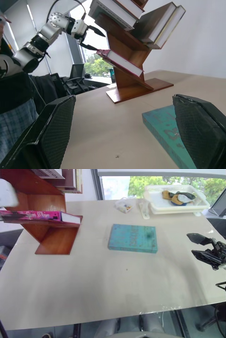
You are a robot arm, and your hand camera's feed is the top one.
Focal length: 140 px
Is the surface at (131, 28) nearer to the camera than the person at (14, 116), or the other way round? The surface at (131, 28).
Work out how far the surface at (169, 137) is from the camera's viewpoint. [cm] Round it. About 28 centimetres.
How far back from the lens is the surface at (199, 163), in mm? About 70 millimetres.
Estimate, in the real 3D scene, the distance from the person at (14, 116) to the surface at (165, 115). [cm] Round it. About 74 centimetres.
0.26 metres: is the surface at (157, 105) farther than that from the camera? Yes.
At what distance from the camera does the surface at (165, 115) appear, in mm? About 352 millimetres.
